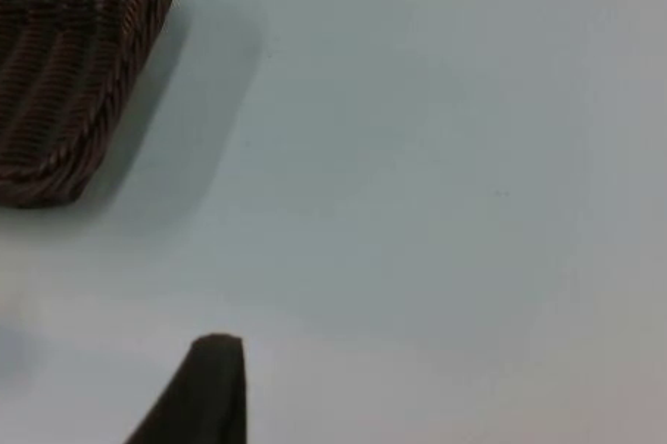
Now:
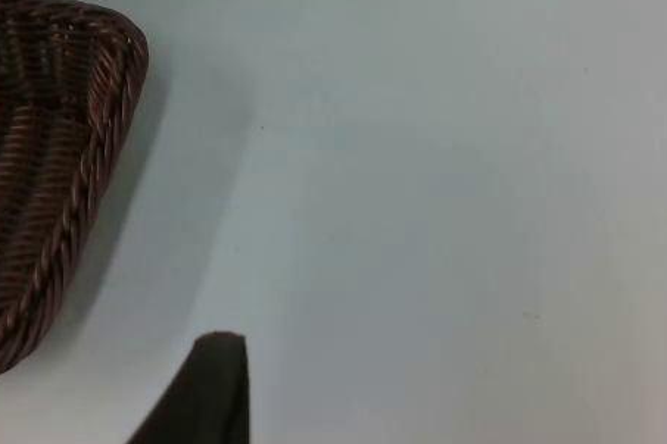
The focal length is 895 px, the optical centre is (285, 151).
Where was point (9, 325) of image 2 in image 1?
[62, 156]
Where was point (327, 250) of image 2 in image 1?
[328, 145]
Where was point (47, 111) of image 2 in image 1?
[84, 34]
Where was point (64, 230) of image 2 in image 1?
[108, 91]
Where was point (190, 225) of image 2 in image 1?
[208, 126]
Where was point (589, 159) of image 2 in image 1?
[551, 81]
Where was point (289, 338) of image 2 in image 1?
[295, 208]
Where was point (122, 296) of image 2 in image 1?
[149, 176]
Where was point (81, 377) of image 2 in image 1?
[112, 235]
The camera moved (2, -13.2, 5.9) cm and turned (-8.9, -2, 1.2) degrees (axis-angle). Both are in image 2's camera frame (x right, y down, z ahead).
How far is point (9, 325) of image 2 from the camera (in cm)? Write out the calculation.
Same point in image 1: (62, 156)
Lens distortion: small
Corrected for the turn = (62, 156) rotated by (8.9, 2, -1.2) degrees = (91, 21)
Shift in y = 21 - 325 = -304 px
Pixels from centre = 21 - 151 = -130 px
Depth = (focal length × move down - pixels from centre × move ahead) / shift = (895 × (-13.2) - (-130) × 5.9) / (-304) = (-11814 - (-767)) / (-304) = -11047 / (-304) = 36.3 cm
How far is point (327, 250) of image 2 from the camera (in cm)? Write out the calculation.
Same point in image 1: (328, 145)
Lens distortion: small
Corrected for the turn = (328, 145) rotated by (8.9, 2, -1.2) degrees = (359, 3)
Shift in y = 3 - 250 = -247 px
Pixels from centre = 3 - 151 = -148 px
Depth = (focal length × move down - pixels from centre × move ahead) / shift = (895 × (-13.2) - (-148) × 5.9) / (-247) = (-11814 - (-873.2)) / (-247) = -10940.8 / (-247) = 44.3 cm
